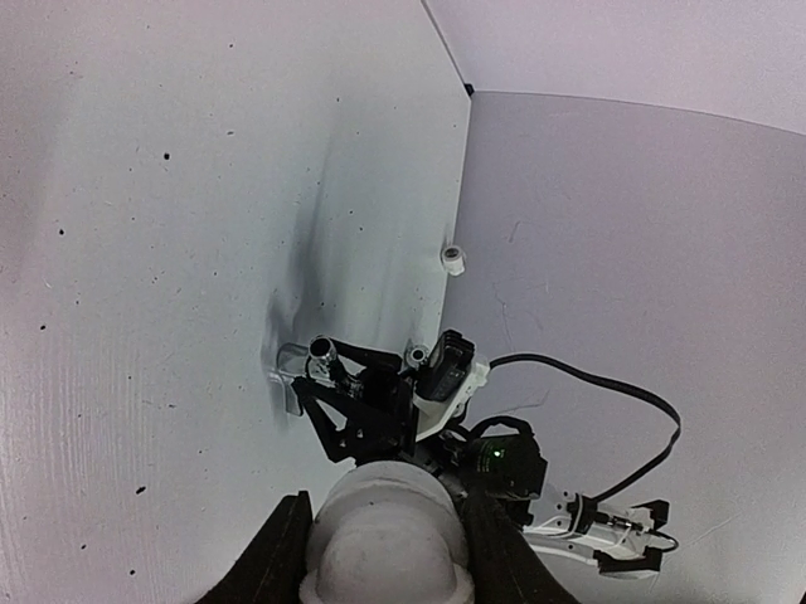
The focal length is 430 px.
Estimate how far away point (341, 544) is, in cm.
7.4
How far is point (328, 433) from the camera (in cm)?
33.2
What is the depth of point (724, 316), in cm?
63.1
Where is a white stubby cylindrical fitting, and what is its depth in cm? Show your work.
Pixel: (451, 254)
Edges: (453, 244), (453, 276)
Size in the image = 276 - 244 = 32 px
True size ≈ 5.6 cm
Depth = focal length × true size / size in the image = 430 × 5.6 / 32 = 75.2 cm
